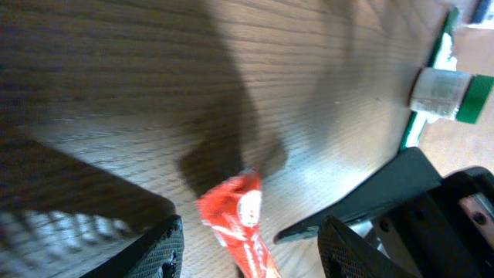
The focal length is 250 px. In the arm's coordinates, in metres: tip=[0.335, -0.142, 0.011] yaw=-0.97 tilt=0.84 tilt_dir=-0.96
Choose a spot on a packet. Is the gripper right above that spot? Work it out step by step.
Packet: at (228, 205)
Going straight down, the gripper lands at: (241, 224)
Offset right in the image ~ -0.002 m
Offset up in the image ~ 0.009 m
Image right, in the arm's axes = (cos(yaw), sin(yaw)) = (cos(-0.97), sin(-0.97)) = (0.565, -0.825)
Image up, in the arm's axes = (-sin(yaw), cos(yaw)) = (0.825, 0.565)
Move = offset right * image right + offset up * image up = -0.002 * (0.565, -0.825) + 0.009 * (0.825, 0.565) = (0.006, 0.007) m
New position = tip + move = (0.335, -0.142) + (0.006, 0.007) = (0.341, -0.135) m
Distance to move = sqrt(0.006**2 + 0.007**2) = 0.009 m
Lined up (within 0.02 m)? 0.009 < 0.02, so yes
